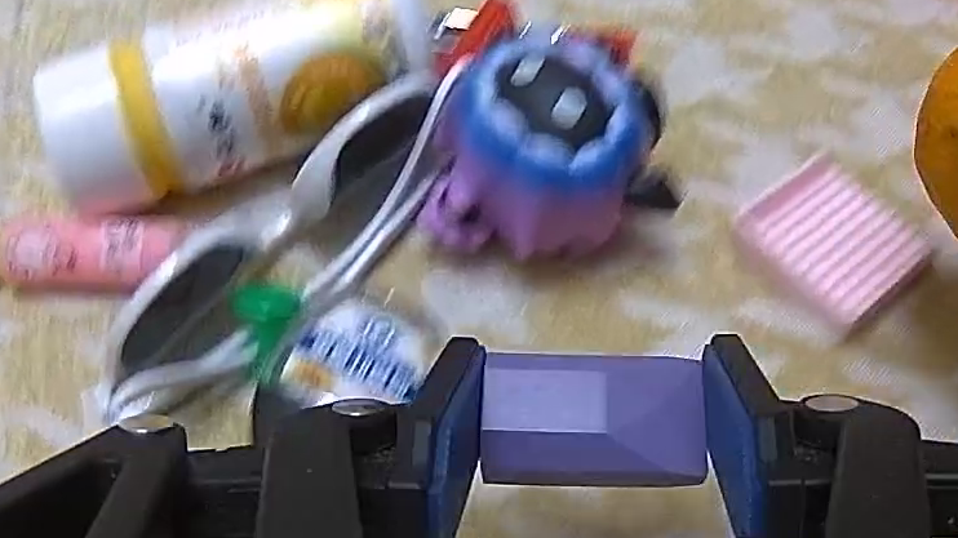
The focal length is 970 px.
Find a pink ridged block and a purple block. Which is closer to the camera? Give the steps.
Pink ridged block: at (820, 235), depth: about 24.8 cm
Purple block: at (576, 421), depth: about 14.3 cm
Depths: 14.3 < 24.8
Answer: purple block
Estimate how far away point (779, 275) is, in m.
0.241
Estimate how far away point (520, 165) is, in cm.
21.5
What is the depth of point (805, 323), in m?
0.235
